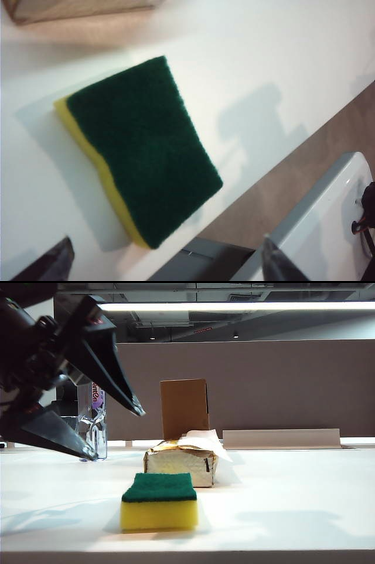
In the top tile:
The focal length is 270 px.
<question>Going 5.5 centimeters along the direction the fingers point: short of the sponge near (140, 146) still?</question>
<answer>yes</answer>
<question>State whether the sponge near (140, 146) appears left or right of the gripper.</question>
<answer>left</answer>
